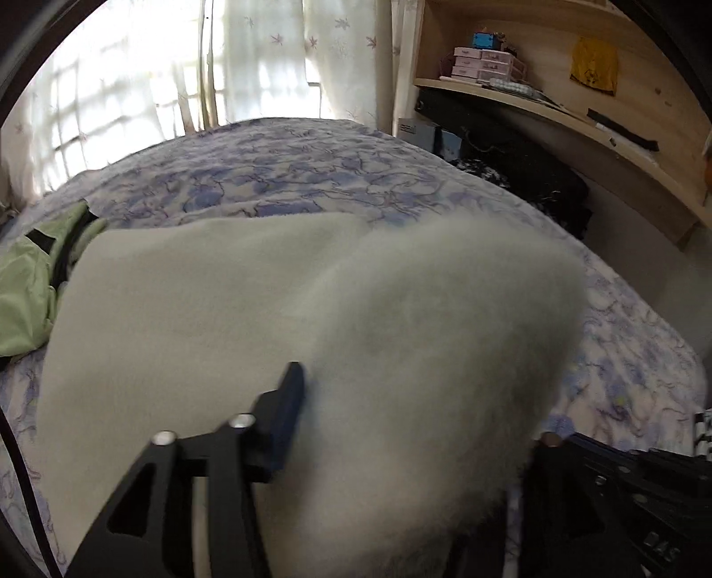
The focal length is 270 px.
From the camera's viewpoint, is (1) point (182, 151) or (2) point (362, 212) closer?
(2) point (362, 212)

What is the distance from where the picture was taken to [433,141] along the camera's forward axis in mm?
968

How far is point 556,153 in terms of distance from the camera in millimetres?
685

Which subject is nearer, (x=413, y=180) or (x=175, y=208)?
(x=175, y=208)

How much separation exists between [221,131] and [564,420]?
3.625 ft

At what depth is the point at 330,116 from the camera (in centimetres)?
107.1

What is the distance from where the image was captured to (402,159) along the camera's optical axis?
51.5cm

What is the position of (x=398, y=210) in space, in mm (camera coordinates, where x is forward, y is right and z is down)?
(377, 64, -133)

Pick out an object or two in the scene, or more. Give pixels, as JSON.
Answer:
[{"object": "cream fleece garment", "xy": [191, 320]}, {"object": "wooden shelf", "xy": [556, 107]}, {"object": "pale green garment", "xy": [27, 284]}]

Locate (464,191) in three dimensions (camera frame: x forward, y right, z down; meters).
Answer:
(0.425, 0.192, -0.193)

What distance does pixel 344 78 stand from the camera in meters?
0.863

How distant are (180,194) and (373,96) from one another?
0.933m

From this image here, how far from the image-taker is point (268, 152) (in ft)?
1.721

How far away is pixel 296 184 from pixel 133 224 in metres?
0.279

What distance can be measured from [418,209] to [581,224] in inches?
32.29

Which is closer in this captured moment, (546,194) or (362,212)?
(362,212)

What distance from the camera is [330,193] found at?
15.49 inches

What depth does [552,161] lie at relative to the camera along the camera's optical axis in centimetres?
61.7
